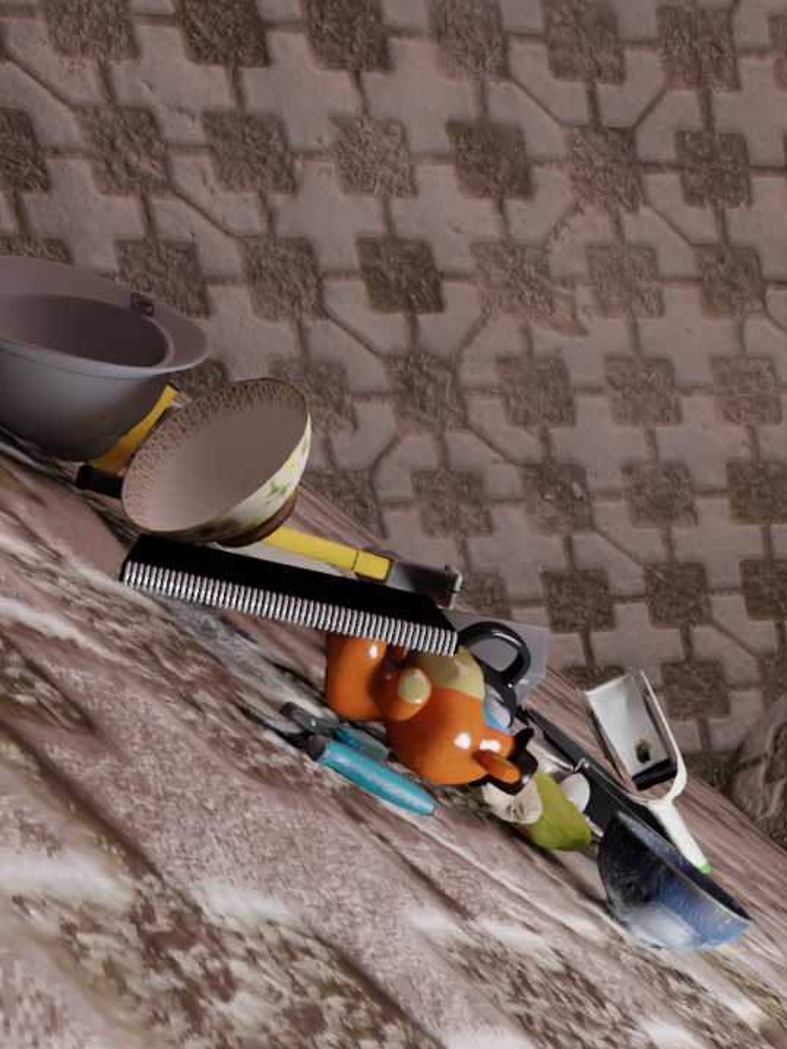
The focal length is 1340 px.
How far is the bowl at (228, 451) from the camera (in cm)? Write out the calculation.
Edge pixels: (130, 463), (307, 463)
Real size ≈ 12.3 cm
Apparent size = 307 − 130 = 177 px
Depth = focal length × real size / apparent size = 1340 × 12.3 / 177 = 93.1 cm
